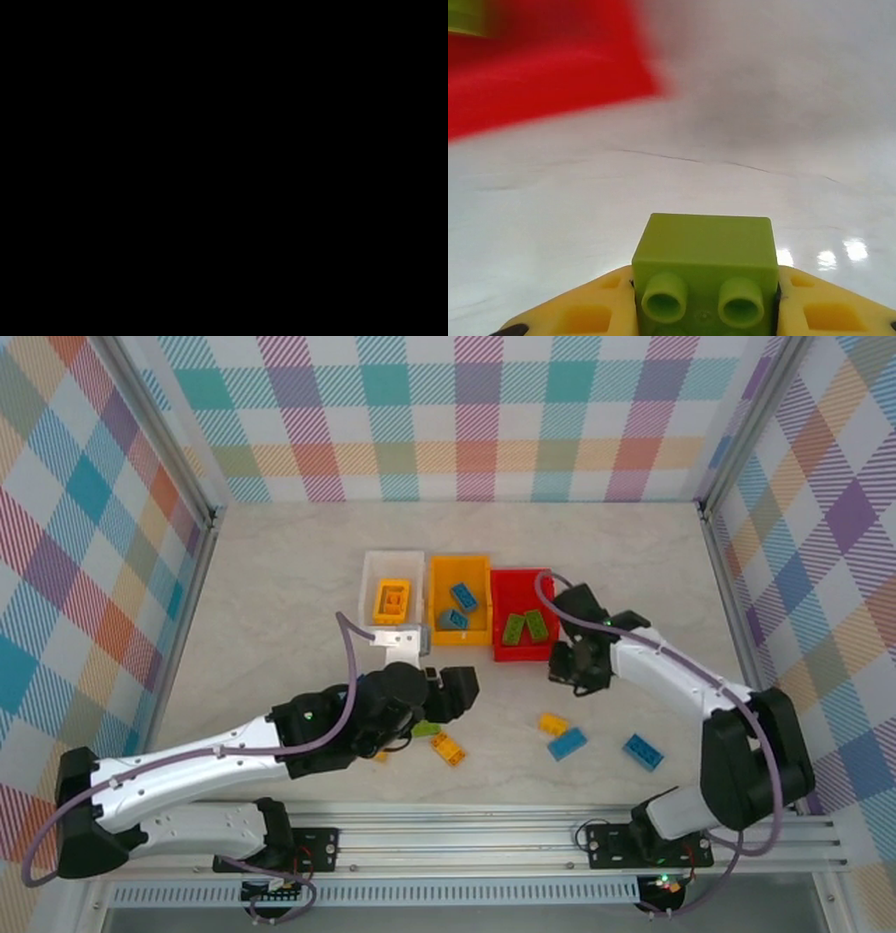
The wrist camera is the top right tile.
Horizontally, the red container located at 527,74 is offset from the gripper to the left.
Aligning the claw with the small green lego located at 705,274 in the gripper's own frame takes 0.0 cm left and 2.0 cm up.
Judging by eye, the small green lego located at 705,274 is 7.0 cm from the camera.
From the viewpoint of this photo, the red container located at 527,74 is 10.4 cm away.
